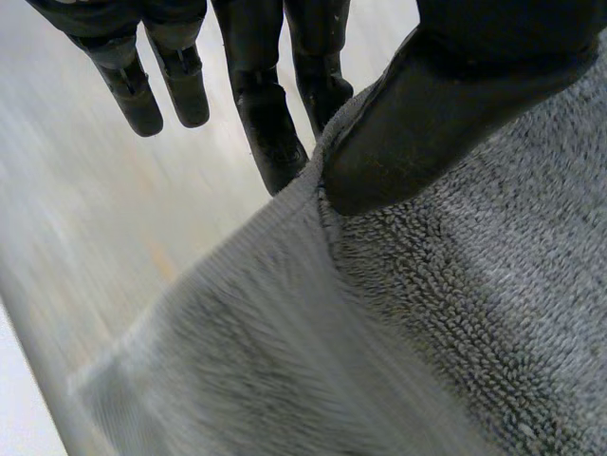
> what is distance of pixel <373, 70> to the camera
Pixel <373, 70> sits about 66.8 cm away.
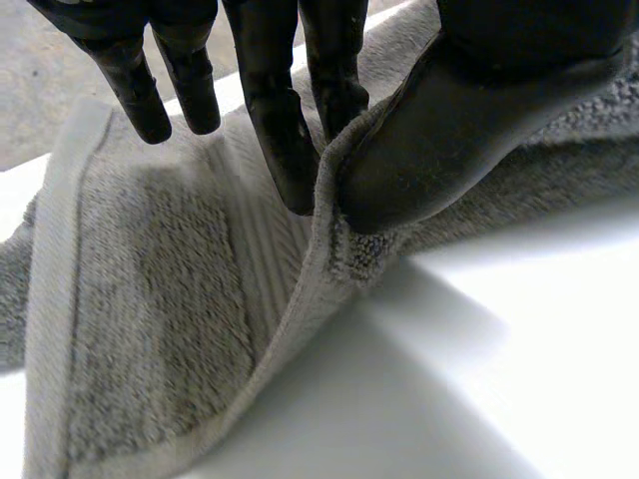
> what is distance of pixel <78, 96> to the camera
Pixel <78, 96> sits about 58.0 cm away.
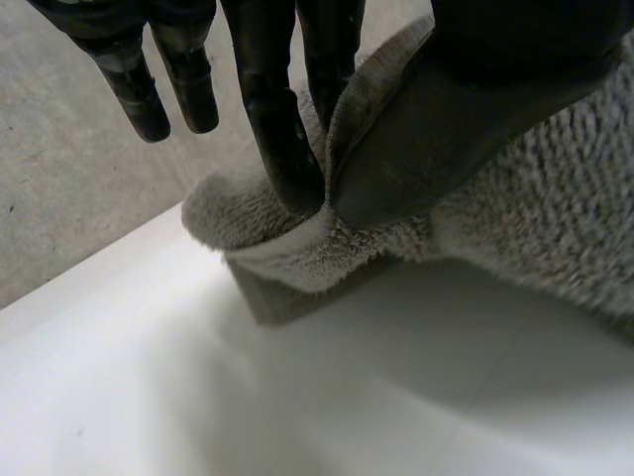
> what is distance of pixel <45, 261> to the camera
Pixel <45, 261> sits about 51.0 cm away.
